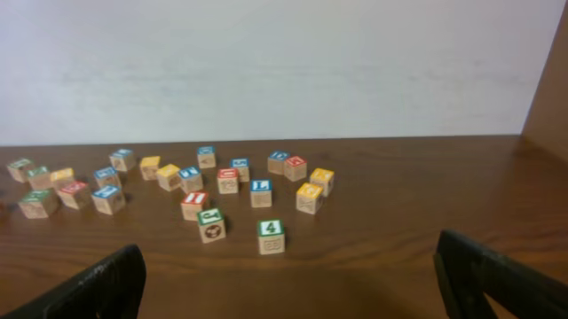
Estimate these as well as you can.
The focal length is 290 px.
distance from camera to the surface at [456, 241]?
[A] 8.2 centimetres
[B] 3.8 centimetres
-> A
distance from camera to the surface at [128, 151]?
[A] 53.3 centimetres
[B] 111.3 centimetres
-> A
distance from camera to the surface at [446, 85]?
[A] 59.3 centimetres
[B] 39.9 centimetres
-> A
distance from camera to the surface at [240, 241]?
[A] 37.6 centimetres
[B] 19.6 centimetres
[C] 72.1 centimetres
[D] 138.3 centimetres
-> A
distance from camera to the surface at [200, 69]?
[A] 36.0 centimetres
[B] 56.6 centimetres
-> B
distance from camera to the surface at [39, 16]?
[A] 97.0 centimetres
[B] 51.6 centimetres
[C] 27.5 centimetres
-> B
